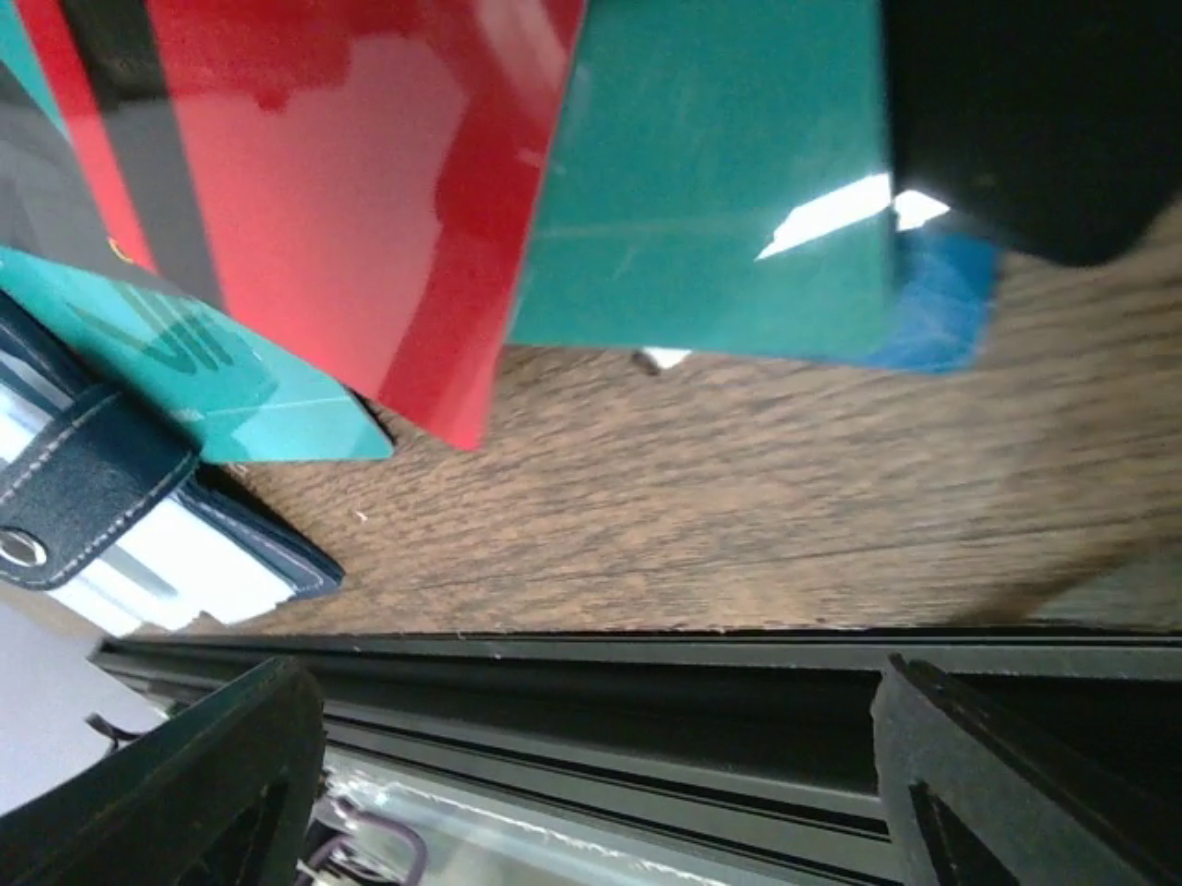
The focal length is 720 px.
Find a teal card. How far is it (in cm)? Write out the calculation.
Location: (721, 185)
Opposite edges: (545, 179), (889, 179)
Size in pixels = 889 - 545 = 344 px
Actual size ≈ 2.7 cm
Depth = focal length · actual size / size in pixels = 720 · 2.7 / 344 = 5.7 cm
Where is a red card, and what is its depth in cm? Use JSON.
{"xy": [351, 185], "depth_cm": 7.1}
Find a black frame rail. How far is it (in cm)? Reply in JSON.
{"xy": [610, 694], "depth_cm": 17.4}
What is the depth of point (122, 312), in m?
0.114
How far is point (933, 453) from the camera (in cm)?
6.6
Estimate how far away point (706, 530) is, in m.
0.091
